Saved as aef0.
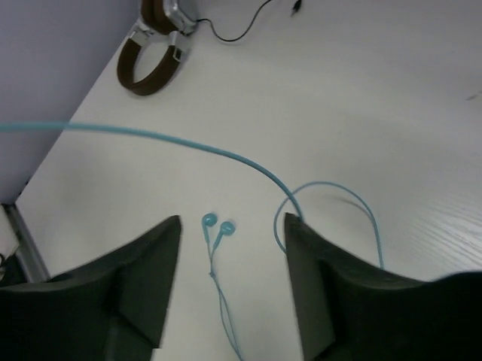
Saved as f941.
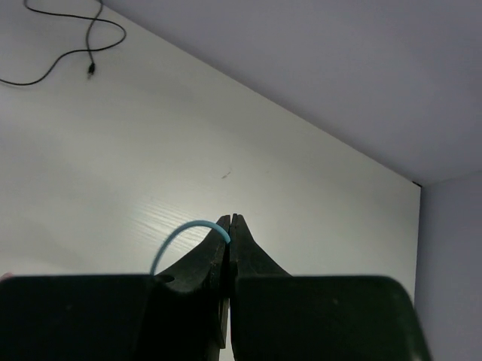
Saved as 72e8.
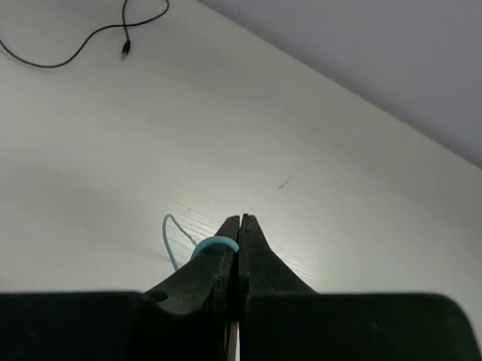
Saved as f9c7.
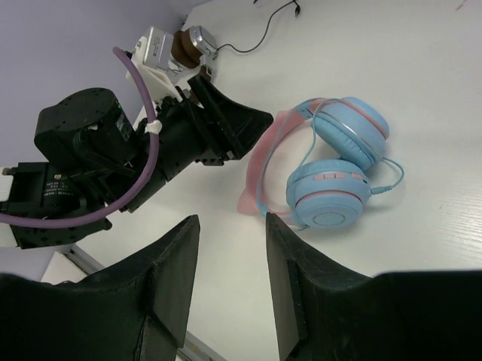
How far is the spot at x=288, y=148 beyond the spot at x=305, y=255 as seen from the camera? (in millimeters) ~344 mm
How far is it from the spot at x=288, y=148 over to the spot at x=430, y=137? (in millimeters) ~179 mm
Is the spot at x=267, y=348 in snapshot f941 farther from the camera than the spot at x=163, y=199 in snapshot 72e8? no
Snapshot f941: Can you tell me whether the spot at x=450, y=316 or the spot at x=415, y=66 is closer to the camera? the spot at x=415, y=66
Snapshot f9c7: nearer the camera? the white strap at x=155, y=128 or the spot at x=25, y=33 the white strap at x=155, y=128
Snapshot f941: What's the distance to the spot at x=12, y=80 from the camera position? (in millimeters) ~402 mm
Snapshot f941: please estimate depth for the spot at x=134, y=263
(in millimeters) ~404 mm
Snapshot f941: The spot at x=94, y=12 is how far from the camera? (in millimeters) ~480 mm
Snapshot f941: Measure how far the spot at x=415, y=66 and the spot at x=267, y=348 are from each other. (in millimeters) ~522 mm
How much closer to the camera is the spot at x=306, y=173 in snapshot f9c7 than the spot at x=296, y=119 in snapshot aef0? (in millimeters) 53 mm
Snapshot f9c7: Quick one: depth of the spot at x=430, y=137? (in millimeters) ~324 mm
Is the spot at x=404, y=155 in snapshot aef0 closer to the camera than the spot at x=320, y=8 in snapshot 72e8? yes
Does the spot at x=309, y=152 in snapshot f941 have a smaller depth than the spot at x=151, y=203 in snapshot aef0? no
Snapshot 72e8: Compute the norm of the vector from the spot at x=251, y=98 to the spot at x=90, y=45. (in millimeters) ~211 mm
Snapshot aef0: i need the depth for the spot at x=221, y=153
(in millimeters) ~390 mm
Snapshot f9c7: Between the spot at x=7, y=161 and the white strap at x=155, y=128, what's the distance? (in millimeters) ~550 mm
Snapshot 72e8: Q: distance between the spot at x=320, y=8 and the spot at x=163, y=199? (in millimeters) ~306 mm
